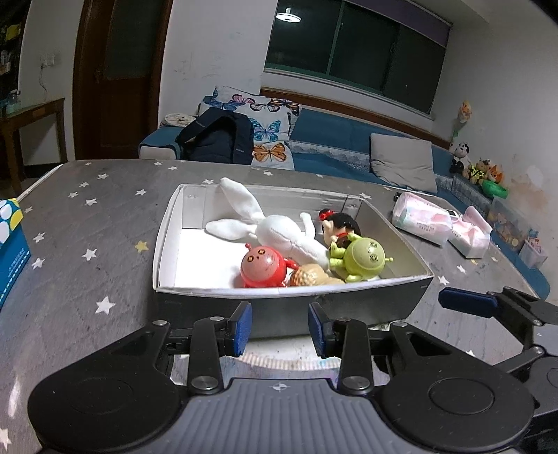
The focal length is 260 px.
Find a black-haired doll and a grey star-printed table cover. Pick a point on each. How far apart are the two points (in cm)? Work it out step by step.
Black-haired doll: at (336, 226), depth ≈ 34.5 cm
Grey star-printed table cover: at (82, 292), depth ≈ 22.7 cm
Offset in the image plane ≈ 31.0 cm
Depth offset = 34.5 - 22.7 = 11.8 cm
Total distance = sqrt(offset in the image plane^2 + depth offset^2) = sqrt(31.0^2 + 11.8^2) = 33.2 cm
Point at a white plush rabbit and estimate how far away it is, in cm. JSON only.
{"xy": [278, 232], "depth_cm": 30.9}
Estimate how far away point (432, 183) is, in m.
1.834
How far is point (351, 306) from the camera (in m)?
0.231
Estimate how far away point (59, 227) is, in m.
0.299
